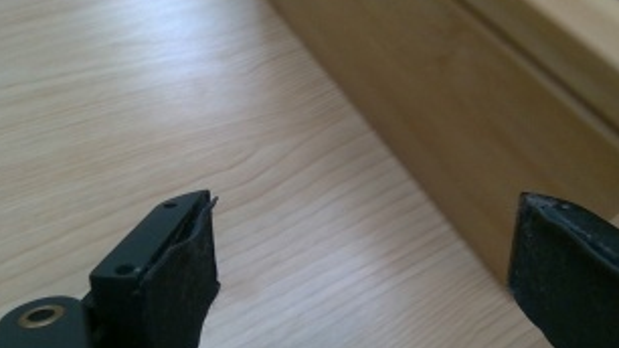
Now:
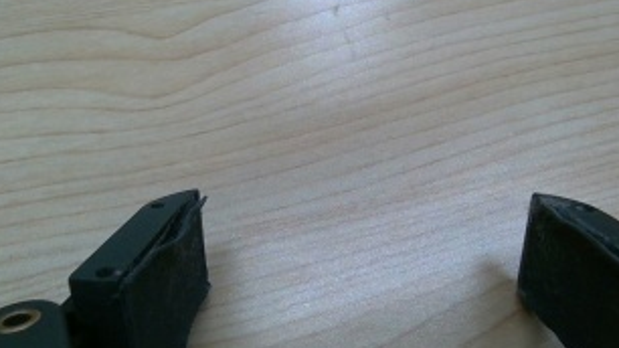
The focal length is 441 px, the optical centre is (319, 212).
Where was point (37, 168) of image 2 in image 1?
out of view
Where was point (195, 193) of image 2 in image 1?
on the gripper
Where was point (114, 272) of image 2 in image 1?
on the gripper
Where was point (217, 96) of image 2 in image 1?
out of view
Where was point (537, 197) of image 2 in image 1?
on the gripper
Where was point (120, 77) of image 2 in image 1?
out of view
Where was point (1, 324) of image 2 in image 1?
on the gripper
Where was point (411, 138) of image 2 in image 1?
out of view
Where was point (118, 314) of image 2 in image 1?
on the gripper
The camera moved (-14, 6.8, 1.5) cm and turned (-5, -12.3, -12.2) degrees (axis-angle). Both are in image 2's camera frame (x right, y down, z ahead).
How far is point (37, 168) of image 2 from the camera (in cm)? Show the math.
Same point in image 1: out of view, so can't triangulate
Estimated depth ≈ 12.0 cm
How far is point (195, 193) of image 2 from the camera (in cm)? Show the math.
Same point in image 1: it moves with the camera, so can't triangulate
Estimated depth ≈ 8.9 cm
